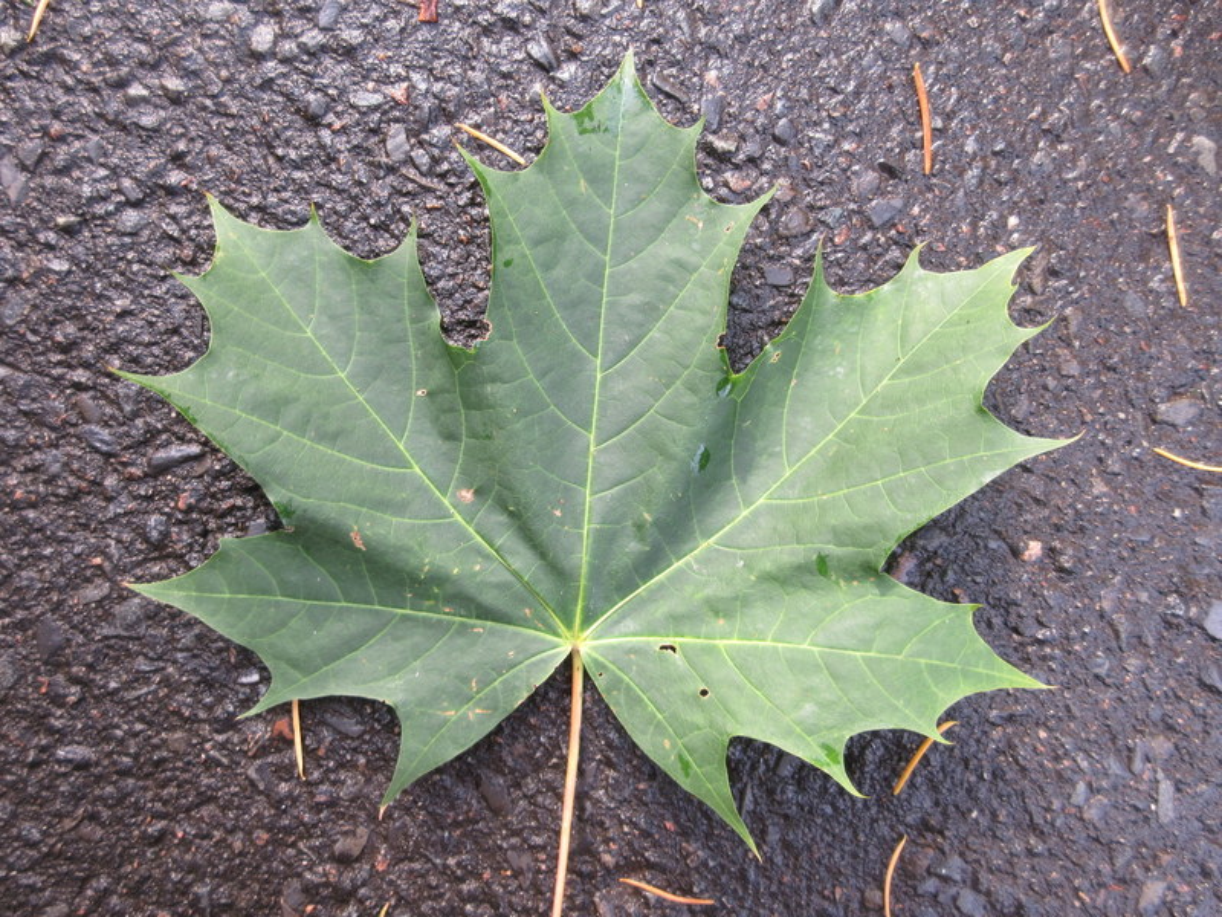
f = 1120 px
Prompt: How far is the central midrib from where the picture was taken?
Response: 19.3 centimeters

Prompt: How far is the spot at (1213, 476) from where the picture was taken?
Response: 22.9 centimeters

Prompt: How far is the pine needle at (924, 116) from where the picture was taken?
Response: 23.3 centimeters

